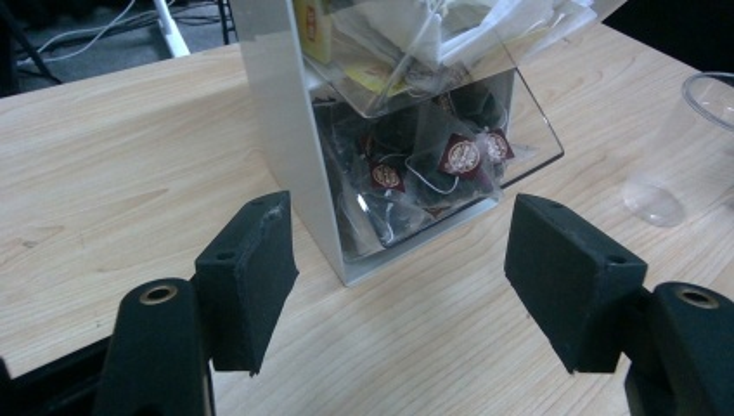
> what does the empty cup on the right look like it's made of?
clear plastic
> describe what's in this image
A gripper's two dark jaws are open in front of a dispenser holding tea bags and packets on a light wood-look table, with a see-through cup off to the right.
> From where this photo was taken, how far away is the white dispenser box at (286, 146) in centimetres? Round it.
23cm
